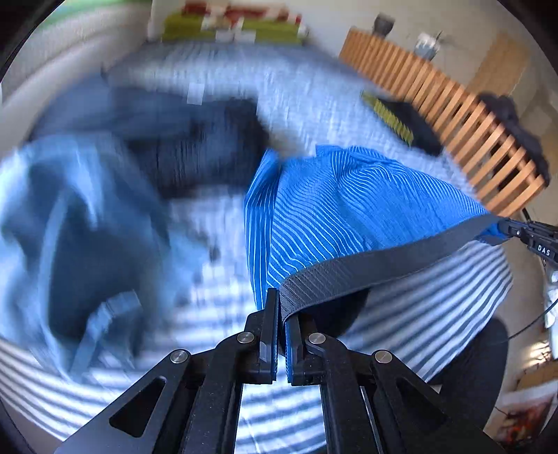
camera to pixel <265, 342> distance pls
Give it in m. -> 0.08 meters.
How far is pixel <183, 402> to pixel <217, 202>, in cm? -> 21 centimeters.
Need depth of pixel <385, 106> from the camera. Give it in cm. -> 47 centimeters.
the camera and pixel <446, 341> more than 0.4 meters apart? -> No.
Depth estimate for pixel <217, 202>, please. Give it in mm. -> 236 millimeters.
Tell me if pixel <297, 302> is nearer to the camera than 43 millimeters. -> No.
